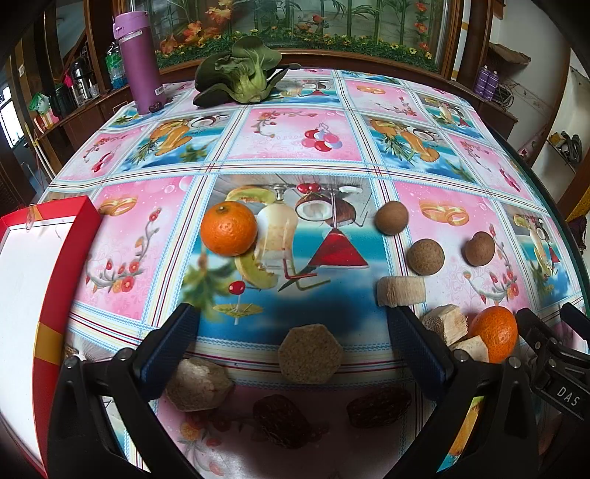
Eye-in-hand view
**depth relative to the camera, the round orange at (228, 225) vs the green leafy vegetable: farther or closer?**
closer

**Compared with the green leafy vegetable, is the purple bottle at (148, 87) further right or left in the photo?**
left

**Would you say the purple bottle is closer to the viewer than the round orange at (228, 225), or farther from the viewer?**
farther

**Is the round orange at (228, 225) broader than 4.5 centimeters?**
no

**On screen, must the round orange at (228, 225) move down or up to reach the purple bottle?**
up

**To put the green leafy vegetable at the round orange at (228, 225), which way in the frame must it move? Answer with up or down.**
down

